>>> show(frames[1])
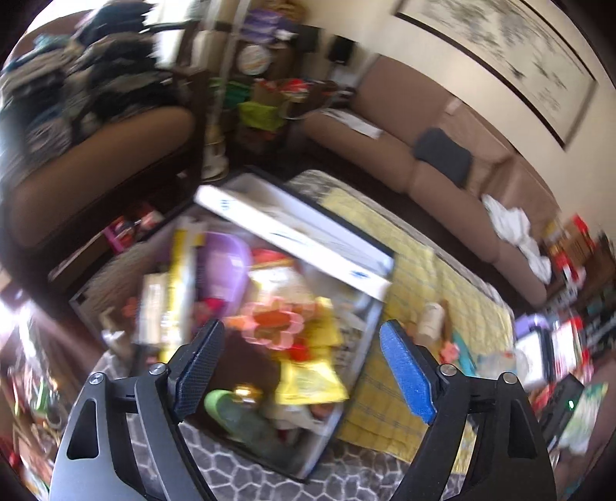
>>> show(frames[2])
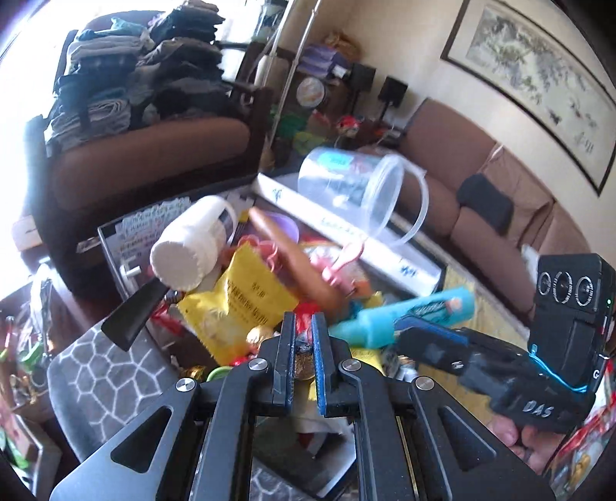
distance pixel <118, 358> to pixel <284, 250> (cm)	22.4
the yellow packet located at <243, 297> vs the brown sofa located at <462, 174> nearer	yellow packet
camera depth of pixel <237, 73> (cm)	82.1
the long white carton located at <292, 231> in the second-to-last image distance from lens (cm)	26.5
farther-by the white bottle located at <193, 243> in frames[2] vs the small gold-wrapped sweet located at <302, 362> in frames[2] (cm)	2.1
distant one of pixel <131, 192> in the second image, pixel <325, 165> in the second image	pixel <131, 192> in the second image
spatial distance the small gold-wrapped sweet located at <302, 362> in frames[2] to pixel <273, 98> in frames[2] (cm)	92.0
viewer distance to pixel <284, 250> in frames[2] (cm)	21.3
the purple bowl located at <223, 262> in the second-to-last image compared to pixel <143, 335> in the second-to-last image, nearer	pixel <143, 335> in the second-to-last image
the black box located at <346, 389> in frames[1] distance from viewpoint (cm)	20.5
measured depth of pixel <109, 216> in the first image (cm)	56.1
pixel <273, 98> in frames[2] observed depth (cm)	75.7
